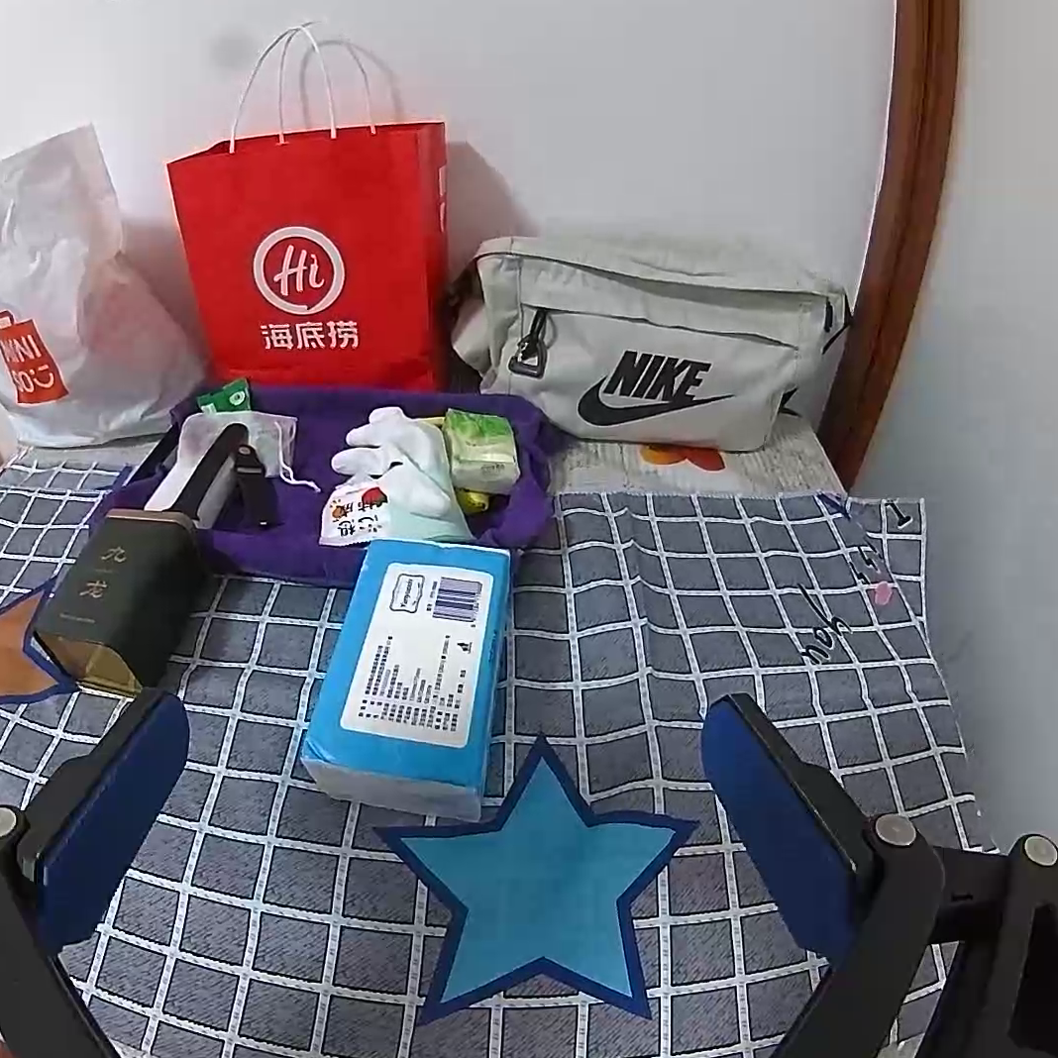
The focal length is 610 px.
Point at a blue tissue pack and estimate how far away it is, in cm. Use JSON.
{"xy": [410, 670], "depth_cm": 31.5}
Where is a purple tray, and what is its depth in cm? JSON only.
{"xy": [276, 551], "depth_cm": 42.0}
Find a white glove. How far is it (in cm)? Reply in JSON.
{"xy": [400, 457], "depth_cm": 45.1}
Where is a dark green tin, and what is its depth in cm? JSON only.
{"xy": [123, 595], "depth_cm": 34.7}
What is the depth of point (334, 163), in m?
0.432
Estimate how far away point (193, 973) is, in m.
0.233
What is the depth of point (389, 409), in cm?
52.0
